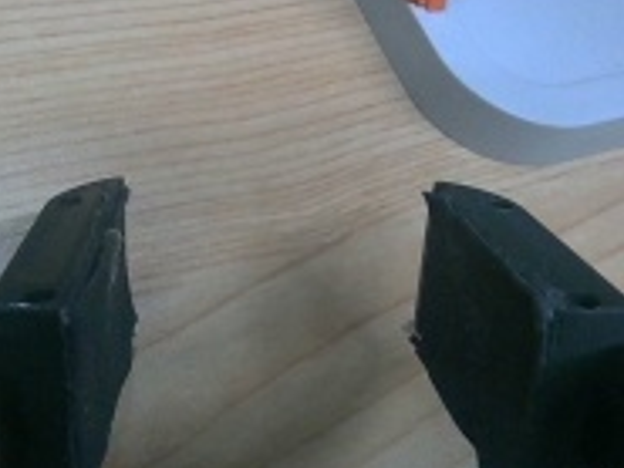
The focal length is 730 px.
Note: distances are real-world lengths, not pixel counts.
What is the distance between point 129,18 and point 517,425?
0.096 m

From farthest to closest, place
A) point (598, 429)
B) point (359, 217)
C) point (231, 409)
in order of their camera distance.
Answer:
point (359, 217) > point (231, 409) > point (598, 429)

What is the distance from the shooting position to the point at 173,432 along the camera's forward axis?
10.2cm

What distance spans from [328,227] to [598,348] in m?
0.057

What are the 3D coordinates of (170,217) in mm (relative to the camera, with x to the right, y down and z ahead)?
(-23, -3, 116)

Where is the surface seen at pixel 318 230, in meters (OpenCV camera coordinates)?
(0.001, -0.001, 0.123)

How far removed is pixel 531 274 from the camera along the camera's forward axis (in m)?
0.077

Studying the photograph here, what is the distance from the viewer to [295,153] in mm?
128

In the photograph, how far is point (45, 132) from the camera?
0.116 metres

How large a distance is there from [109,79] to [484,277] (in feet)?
0.246

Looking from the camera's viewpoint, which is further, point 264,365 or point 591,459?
point 264,365

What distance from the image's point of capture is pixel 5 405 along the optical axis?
0.224ft

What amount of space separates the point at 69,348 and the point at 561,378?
4.7 cm

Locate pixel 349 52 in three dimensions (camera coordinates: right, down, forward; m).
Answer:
(0.007, -0.035, 0.142)

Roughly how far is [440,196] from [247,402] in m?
0.041

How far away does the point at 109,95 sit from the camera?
0.123m

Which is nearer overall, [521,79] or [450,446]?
[450,446]

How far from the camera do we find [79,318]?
0.069 m

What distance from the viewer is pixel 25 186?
11.1cm

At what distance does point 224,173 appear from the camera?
12.3 centimetres

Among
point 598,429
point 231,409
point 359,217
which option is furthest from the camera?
point 359,217

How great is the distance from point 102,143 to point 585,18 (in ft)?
0.325

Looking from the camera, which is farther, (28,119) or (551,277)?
(28,119)
